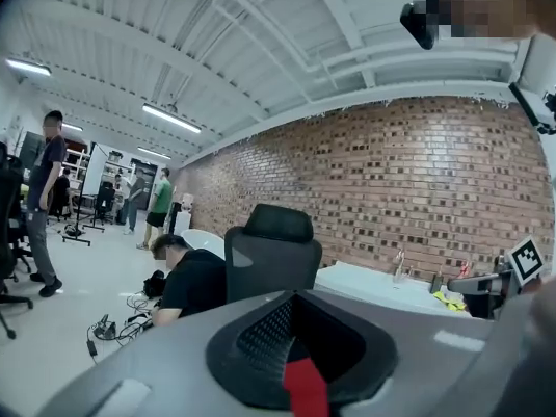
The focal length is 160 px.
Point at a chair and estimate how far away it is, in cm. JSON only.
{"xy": [273, 249], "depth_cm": 76.4}
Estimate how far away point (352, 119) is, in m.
1.419
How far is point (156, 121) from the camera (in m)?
2.709
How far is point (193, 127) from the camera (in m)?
2.417
